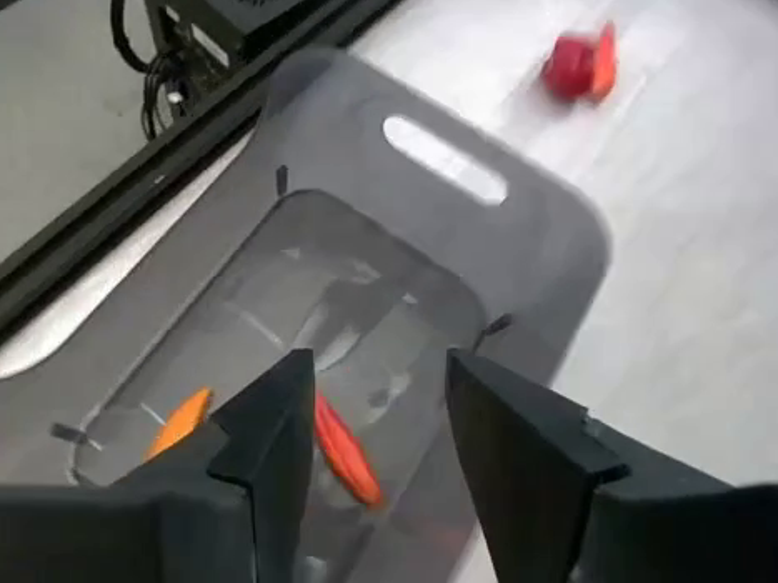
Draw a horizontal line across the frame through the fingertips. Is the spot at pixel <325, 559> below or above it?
below
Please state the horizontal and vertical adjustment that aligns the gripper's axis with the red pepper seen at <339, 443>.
7 millimeters to the left, then 79 millimeters down
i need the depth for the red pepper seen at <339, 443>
approx. 220 millimeters
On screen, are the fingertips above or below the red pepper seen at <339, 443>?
above
